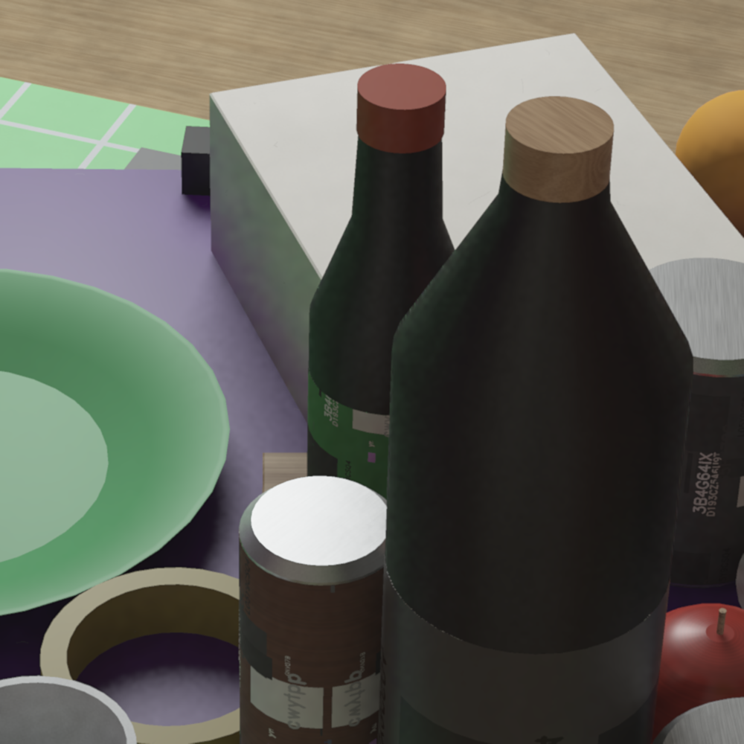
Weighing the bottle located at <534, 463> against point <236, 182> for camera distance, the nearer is the bottle located at <534, 463>.
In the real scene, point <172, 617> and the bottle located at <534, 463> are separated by 30.5 centimeters, point to point.
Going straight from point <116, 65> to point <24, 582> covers 155.4 centimeters.
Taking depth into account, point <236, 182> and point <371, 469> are 24.0 centimeters apart.
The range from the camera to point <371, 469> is 101.2 centimeters.
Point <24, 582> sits 107.6 centimeters from the camera.
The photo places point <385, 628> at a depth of 88.2 centimeters.
